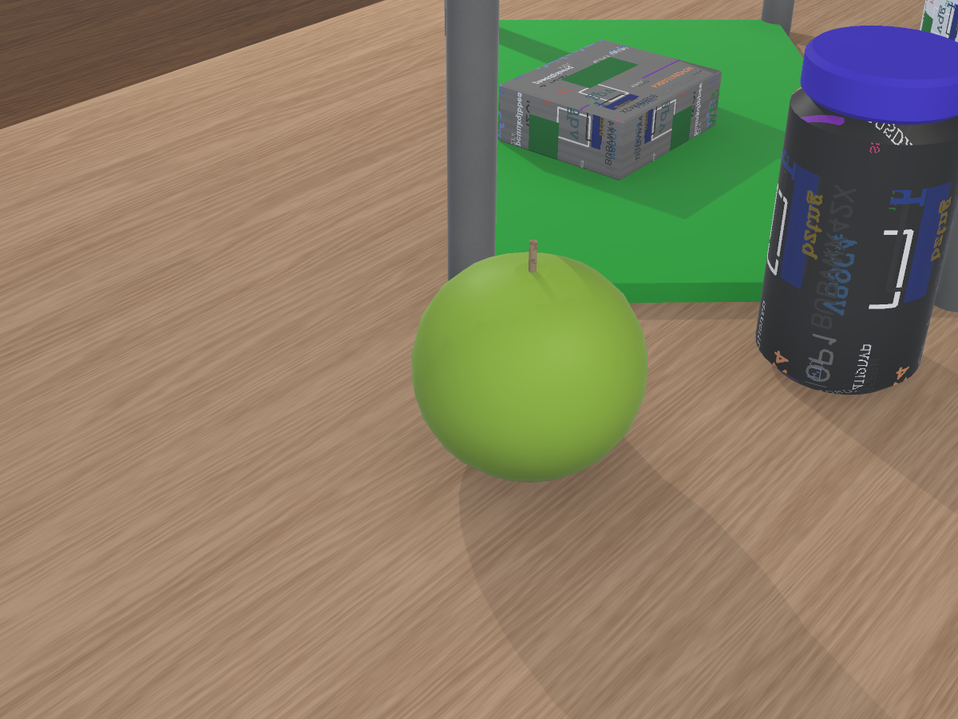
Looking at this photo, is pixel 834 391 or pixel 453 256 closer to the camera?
pixel 834 391

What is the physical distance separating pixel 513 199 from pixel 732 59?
22.6 cm

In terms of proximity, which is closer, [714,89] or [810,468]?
[810,468]

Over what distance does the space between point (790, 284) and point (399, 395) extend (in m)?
0.14

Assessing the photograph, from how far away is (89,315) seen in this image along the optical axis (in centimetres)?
50.7

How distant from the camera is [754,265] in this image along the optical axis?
20.70 inches

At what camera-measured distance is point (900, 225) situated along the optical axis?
16.51 inches

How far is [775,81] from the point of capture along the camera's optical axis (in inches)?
27.65

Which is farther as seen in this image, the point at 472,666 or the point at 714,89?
the point at 714,89

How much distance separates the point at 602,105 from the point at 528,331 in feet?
0.81

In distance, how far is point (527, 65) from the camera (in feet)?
2.36

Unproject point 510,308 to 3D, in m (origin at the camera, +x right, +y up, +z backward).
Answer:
(0.009, 0.015, -0.382)

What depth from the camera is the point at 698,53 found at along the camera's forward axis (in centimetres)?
73.9

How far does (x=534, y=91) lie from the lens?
60.8cm

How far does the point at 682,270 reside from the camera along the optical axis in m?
0.52

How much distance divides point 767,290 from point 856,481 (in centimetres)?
8.0

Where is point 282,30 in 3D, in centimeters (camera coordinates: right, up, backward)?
(-44.2, 73.8, -286.3)
